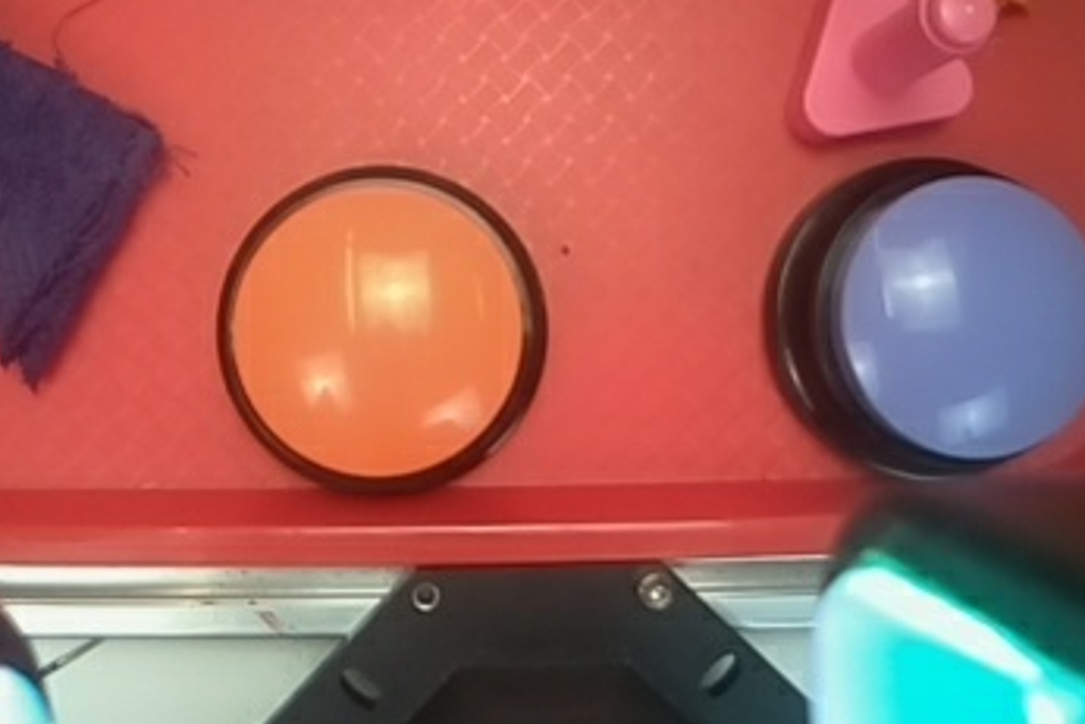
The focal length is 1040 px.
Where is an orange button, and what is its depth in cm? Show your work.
Location: (381, 327)
Opposite edges: (221, 329), (544, 329)
Apparent size = 544 - 221 = 323 px
True size ≈ 7.7 cm
Depth = focal length * true size / apparent size = 1040 * 7.7 / 323 = 24.8 cm
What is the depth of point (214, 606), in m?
0.27
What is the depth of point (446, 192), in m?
0.25
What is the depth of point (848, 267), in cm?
24.9
